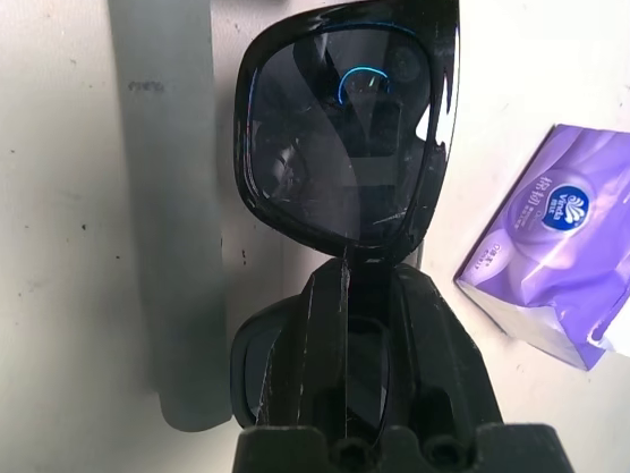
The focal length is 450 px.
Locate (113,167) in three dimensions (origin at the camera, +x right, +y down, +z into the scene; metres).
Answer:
(-0.060, -0.021, 0.133)

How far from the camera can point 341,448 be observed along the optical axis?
0.06 metres

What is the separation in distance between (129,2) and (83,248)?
71 mm

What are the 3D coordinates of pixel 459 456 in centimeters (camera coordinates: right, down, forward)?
(2.0, 3.1, 6.3)

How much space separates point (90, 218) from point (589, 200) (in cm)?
23.3

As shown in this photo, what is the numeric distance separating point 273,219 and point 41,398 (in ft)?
0.32

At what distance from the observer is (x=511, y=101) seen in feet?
0.79

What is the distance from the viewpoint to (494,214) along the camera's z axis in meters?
0.27

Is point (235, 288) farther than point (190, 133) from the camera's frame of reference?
Yes

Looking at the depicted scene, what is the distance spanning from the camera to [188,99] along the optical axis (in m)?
0.12

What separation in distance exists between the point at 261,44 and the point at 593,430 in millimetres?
664

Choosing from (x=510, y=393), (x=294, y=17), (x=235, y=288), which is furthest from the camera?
(x=510, y=393)

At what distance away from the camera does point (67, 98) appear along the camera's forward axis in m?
0.12

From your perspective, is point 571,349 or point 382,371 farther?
point 571,349

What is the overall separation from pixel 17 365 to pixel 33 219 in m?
0.05

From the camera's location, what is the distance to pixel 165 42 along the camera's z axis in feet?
0.36

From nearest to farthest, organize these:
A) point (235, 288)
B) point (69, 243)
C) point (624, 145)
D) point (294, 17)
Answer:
point (294, 17)
point (69, 243)
point (235, 288)
point (624, 145)

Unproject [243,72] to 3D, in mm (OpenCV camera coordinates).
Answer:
(-17, -40, 108)

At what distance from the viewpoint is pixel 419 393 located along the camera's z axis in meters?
0.08

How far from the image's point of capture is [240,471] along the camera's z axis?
5.9 centimetres

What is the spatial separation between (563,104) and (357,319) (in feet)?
0.76

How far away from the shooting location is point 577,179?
9.43 inches
